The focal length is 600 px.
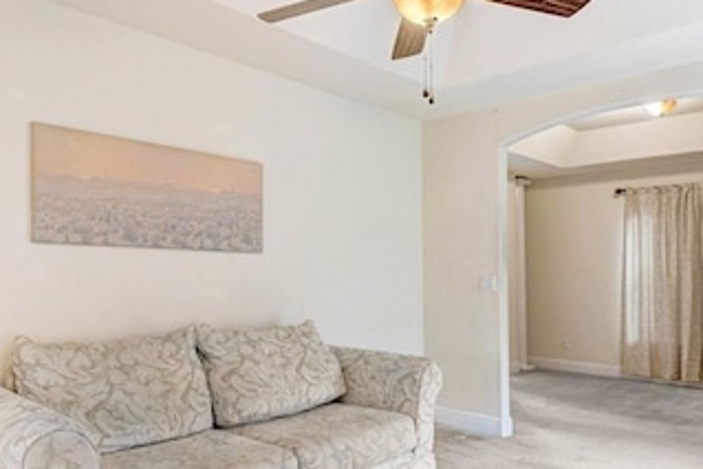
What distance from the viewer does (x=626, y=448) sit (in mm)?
4055

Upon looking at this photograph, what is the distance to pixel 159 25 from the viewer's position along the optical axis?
9.72 ft

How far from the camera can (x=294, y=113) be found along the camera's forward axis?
3.86 meters

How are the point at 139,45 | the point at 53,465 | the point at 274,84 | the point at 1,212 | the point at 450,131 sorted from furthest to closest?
the point at 450,131, the point at 274,84, the point at 139,45, the point at 1,212, the point at 53,465

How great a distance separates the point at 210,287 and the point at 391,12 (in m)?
1.89

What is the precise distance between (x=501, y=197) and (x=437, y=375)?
1.85 m

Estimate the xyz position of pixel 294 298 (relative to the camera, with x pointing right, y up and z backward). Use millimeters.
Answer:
(-378, -415, -3756)

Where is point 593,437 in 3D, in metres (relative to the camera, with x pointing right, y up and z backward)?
(1.71, -1.46, -4.33)

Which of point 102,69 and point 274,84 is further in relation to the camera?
point 274,84

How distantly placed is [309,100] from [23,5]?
1.80 m

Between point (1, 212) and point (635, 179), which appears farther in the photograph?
point (635, 179)

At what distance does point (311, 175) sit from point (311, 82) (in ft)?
1.91

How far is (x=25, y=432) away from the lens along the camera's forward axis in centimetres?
164

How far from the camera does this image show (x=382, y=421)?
9.08ft

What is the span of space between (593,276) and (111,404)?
20.6 feet

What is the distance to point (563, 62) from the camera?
144 inches

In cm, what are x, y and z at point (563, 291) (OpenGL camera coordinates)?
(257, -74, -758)

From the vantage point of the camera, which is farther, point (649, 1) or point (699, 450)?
point (699, 450)

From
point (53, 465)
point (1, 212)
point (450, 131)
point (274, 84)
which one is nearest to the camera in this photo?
point (53, 465)

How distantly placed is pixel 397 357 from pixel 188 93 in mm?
1814

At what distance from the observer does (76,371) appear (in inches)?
92.3

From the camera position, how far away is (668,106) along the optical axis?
5720 millimetres

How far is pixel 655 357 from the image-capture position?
6.63 metres
